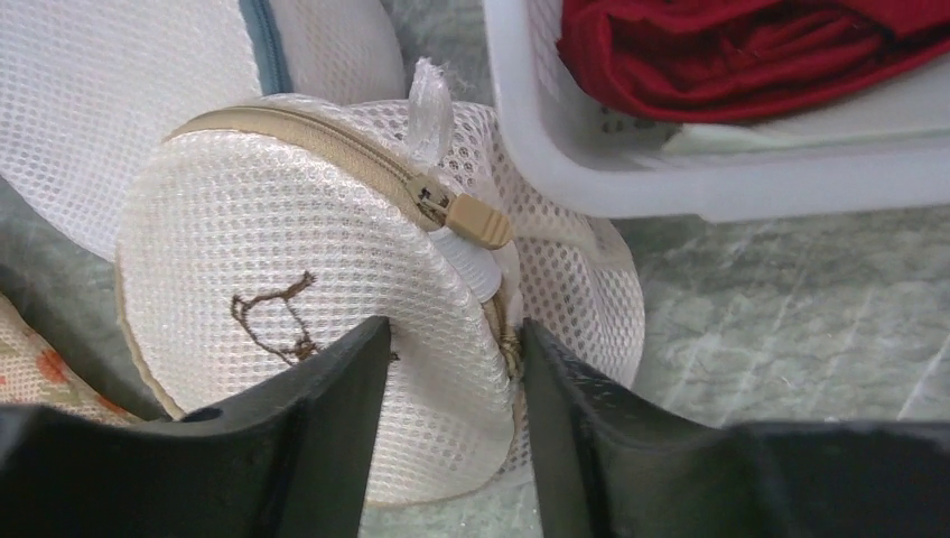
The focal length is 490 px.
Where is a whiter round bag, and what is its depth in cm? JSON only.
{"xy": [322, 215], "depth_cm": 12.6}
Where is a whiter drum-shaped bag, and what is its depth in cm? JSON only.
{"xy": [117, 66], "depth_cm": 17.3}
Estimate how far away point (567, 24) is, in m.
0.197
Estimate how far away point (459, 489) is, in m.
0.173
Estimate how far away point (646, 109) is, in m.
0.184
